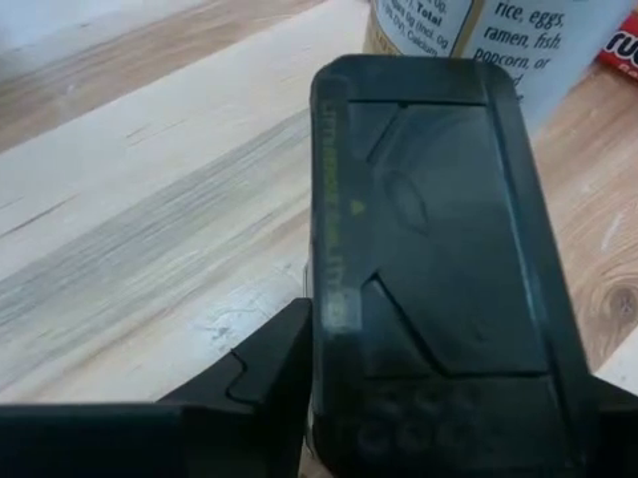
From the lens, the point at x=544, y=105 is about 10.3 cm away.
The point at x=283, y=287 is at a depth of 13.0 cm.
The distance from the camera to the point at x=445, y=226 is 6.7 cm.
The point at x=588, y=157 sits 15.9 cm from the camera.
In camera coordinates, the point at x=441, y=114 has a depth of 7.7 cm.
